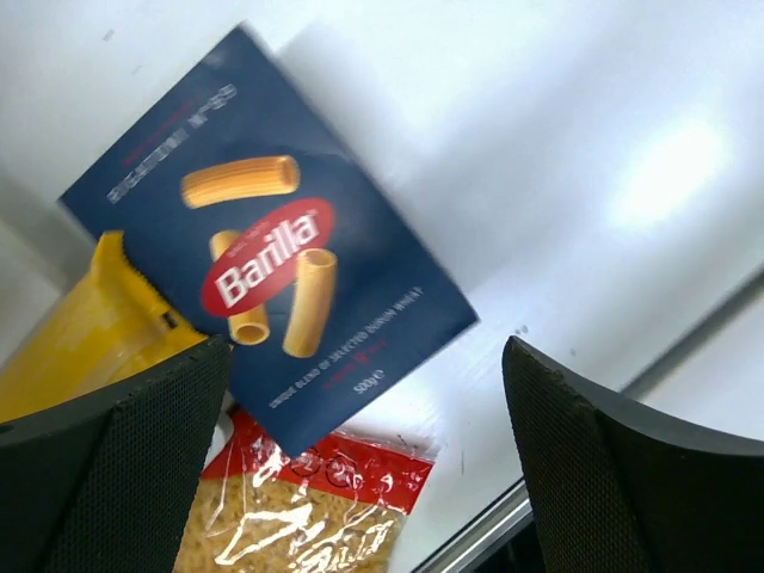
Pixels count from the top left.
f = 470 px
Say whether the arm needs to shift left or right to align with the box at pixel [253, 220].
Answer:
Left.
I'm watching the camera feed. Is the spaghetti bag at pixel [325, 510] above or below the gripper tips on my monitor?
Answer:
Below.
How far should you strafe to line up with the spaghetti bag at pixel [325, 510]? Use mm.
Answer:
Left 34 millimeters.
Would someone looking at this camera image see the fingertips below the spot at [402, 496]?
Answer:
No.
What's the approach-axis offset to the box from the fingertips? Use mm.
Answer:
~101 millimeters.
